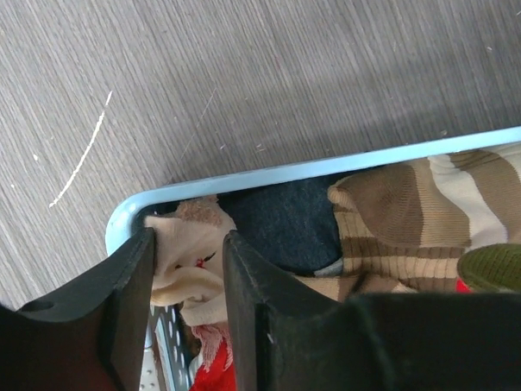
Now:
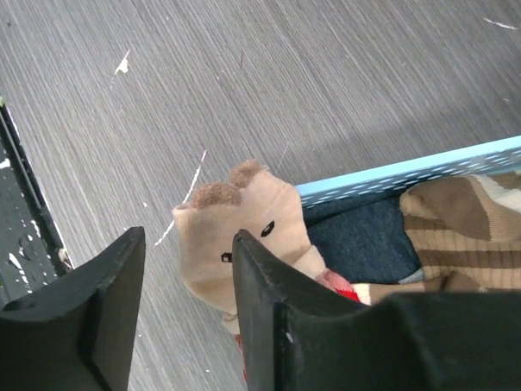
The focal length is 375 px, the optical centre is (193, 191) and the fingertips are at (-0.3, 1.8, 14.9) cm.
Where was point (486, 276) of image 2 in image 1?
[410, 265]
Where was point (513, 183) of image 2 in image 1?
[467, 161]
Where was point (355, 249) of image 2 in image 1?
[272, 235]
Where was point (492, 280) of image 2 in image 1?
[415, 269]
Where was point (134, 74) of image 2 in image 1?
out of view
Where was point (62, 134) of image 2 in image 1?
out of view
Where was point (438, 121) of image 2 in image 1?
[403, 71]
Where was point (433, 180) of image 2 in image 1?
[370, 172]
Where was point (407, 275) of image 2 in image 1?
[325, 266]
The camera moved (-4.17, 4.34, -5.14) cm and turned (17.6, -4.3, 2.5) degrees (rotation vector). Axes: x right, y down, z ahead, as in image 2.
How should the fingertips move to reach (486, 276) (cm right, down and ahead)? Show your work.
Same point in image 1: (410, 265)
Lens distortion: small
Corrected for the turn = (410, 265) rotated by (-17.6, 4.3, -2.5) degrees = (485, 392)
Parallax in y = 392 - 276 = 116 px
Pixels from centre = 392 - 191 = 201 px
Depth = (focal length * move down - pixels from centre * move ahead) / parallax = (375 * 4.34 - 201 * (-5.14)) / 116 = (1627.5 - (-1033.14)) / 116 = 2660.64 / 116 = 22.9 cm
Right of the camera ~ 18.2 cm
Down from the camera ~ 5.3 cm
From the fingertips = (right, down, depth) - fingertips = (18.2, 5.3, 22.9) - (-0.3, 1.8, 14.9) = (18.5, 3.5, 8.0) cm
Between the fingers? no
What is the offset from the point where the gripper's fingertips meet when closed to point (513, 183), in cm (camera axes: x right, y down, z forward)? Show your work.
Same point in image 1: (467, 161)
Lens distortion: small
Corrected for the turn = (467, 161) rotated by (-17.6, 4.3, -2.5) degrees = (519, 266)
Parallax in y = 266 - 183 = 83 px
Pixels from centre = 266 - 191 = 75 px
Depth = (focal length * move down - pixels from centre * move ahead) / parallax = (375 * 4.34 - 75 * (-5.14)) / 83 = (1627.5 - (-385.5)) / 83 = 2013 / 83 = 24.3 cm
Right of the camera ~ 21.1 cm
Down from the camera ~ -0.5 cm
From the fingertips = (right, down, depth) - fingertips = (21.1, -0.5, 24.3) - (-0.3, 1.8, 14.9) = (21.4, -2.3, 9.4) cm
Between the fingers? no
